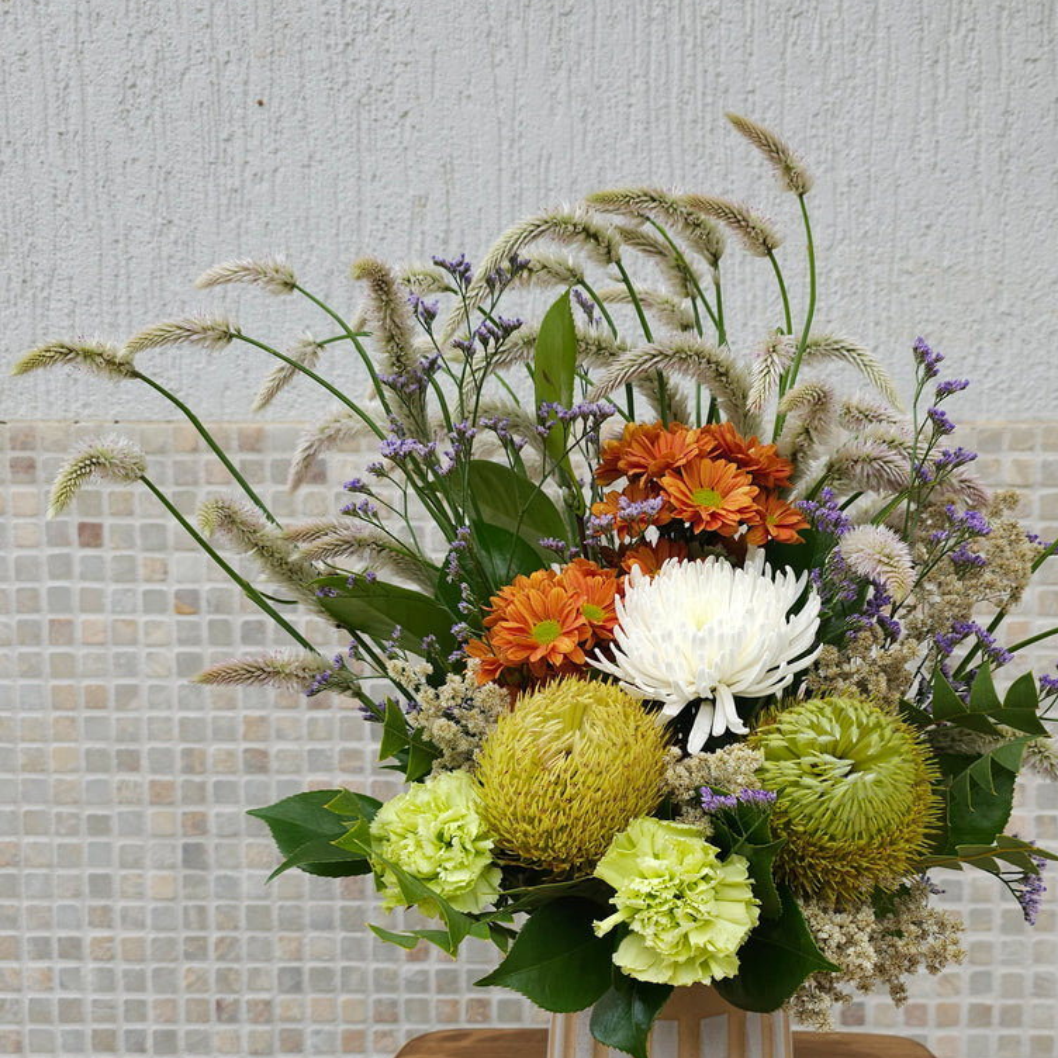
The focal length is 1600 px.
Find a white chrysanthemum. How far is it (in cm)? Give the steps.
Position in the image: (714, 638)
Edge pixels: (595, 663), (819, 614)
Apparent span = √((819 − 595)² + (663 − 614)²) = 229 px
True span ≈ 9.9 cm
Distance from the camera = focal length × true span ÷ apparent span = 1600 × 9.9 ÷ 229 = 69.2 cm
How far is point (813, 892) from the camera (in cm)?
72.0
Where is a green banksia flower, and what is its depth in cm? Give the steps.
Position in the image: (846, 795)
Edge pixels: (826, 695), (864, 894)
Apparent span = √((864 − 826)² + (894 − 695)²) = 203 px
True span ≈ 8.8 cm
Distance from the camera = focal length × true span ÷ apparent span = 1600 × 8.8 ÷ 203 = 69.4 cm
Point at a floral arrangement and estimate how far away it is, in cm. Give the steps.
Position in the image: (643, 614)
Edge pixels: (207, 279), (1041, 887)
Apparent span = √((1041 − 207)² + (887 − 279)²) = 1032 px
True span ≈ 48.0 cm
Distance from the camera = focal length × true span ÷ apparent span = 1600 × 48.0 ÷ 1032 = 74.4 cm
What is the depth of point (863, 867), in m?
0.705
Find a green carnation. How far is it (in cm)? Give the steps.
Position in the image: (676, 902)
Edge pixels: (631, 820), (719, 977)
Apparent span = √((719 − 631)² + (977 − 820)²) = 180 px
True span ≈ 7.7 cm
Distance from the camera = focal length × true span ÷ apparent span = 1600 × 7.7 ÷ 180 = 68.4 cm
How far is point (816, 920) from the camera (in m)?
0.703
